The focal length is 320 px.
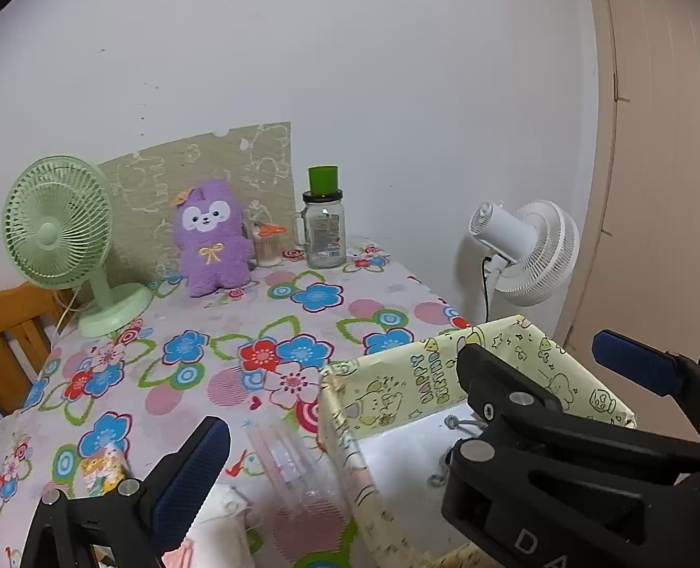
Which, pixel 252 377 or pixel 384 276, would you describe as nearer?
pixel 252 377

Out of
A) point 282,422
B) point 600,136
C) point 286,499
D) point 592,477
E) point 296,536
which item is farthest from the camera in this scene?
point 600,136

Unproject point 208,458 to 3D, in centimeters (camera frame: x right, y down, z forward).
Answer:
(-4.7, 5.4, 8.5)

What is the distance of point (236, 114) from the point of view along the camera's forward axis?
0.558m

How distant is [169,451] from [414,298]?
15.83 inches

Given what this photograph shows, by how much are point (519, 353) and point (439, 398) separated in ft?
0.292

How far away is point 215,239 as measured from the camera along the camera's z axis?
0.533m

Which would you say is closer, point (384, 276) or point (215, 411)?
point (215, 411)

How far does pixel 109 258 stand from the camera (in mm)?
564

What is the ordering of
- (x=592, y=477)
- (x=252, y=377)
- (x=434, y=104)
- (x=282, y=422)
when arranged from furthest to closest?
1. (x=434, y=104)
2. (x=252, y=377)
3. (x=282, y=422)
4. (x=592, y=477)

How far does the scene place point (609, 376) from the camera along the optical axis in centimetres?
90.0

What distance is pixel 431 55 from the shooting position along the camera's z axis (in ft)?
2.025

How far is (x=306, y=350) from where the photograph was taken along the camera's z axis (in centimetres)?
39.5

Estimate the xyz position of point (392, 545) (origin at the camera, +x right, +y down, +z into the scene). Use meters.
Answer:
(0.019, 0.116, 0.109)

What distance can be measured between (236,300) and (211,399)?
22.5cm

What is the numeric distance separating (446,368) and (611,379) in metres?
1.145

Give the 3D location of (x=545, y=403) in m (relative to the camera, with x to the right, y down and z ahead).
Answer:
(0.053, 0.031, 0.071)

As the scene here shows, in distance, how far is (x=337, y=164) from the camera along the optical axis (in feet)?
2.222

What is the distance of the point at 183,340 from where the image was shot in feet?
1.381

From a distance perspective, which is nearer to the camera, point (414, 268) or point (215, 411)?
point (215, 411)

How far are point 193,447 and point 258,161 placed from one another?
0.633m

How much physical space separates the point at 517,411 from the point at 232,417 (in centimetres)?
30.3

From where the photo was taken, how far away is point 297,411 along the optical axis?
12.08 inches
